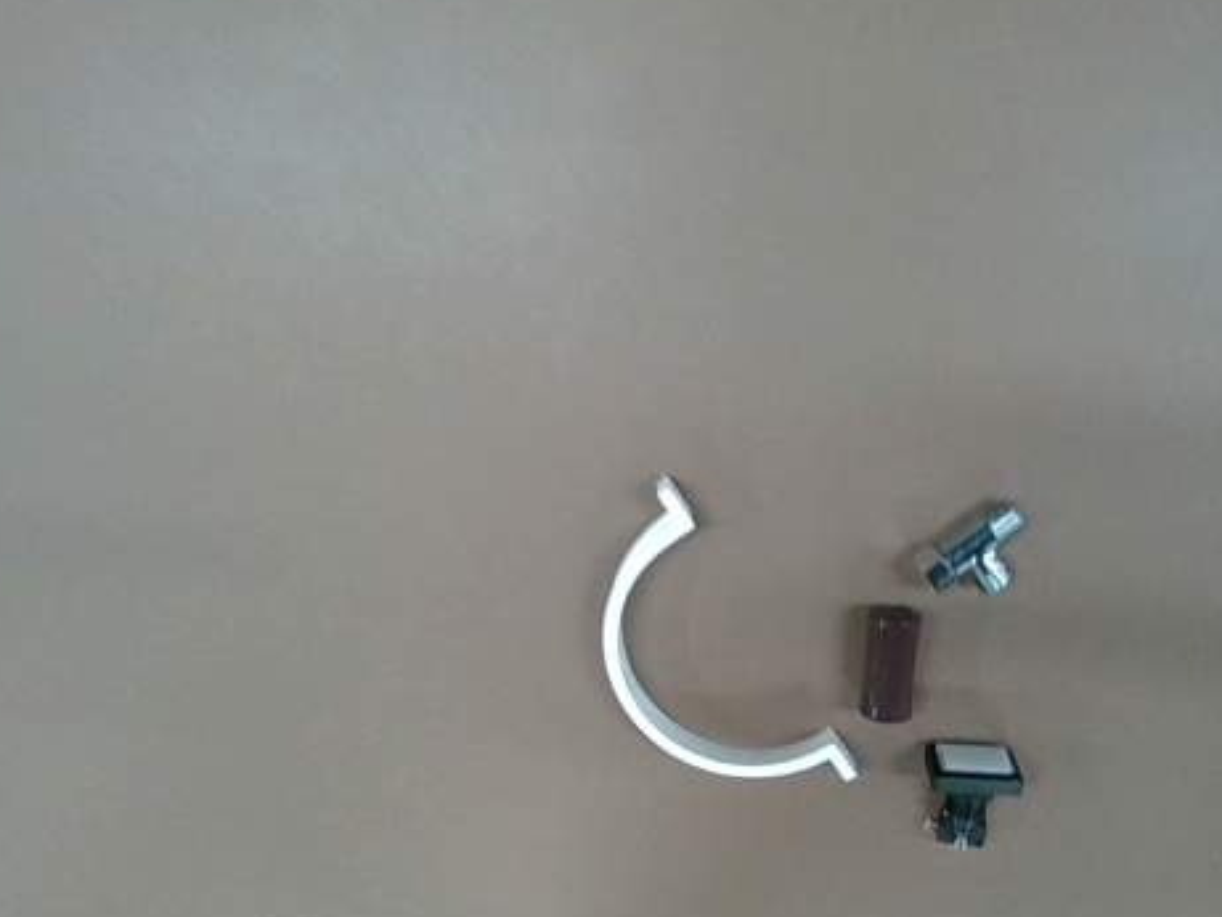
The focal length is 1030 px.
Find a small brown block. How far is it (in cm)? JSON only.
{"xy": [891, 666], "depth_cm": 55.9}
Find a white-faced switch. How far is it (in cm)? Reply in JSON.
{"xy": [971, 777], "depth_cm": 56.9}
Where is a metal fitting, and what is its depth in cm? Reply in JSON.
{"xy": [979, 549], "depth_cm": 54.1}
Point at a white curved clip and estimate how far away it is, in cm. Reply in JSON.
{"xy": [658, 724], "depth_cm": 58.6}
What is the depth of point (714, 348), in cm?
53.5
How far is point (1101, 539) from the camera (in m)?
0.56
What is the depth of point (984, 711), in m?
0.59
